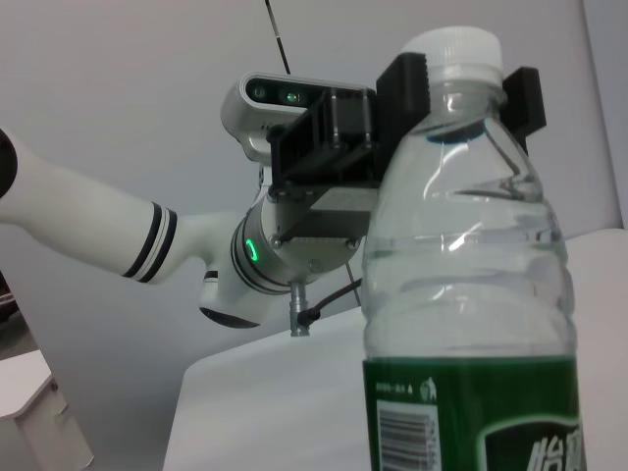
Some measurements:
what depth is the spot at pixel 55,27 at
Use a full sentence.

The distance from the camera to the spot at pixel 55,27 is 65.1 centimeters.

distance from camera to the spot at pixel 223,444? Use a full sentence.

Measured from the camera, the spot at pixel 223,444 is 57.0 centimeters away.

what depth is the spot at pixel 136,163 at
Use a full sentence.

From where the picture was taken, the spot at pixel 136,163 is about 70.1 centimeters away.

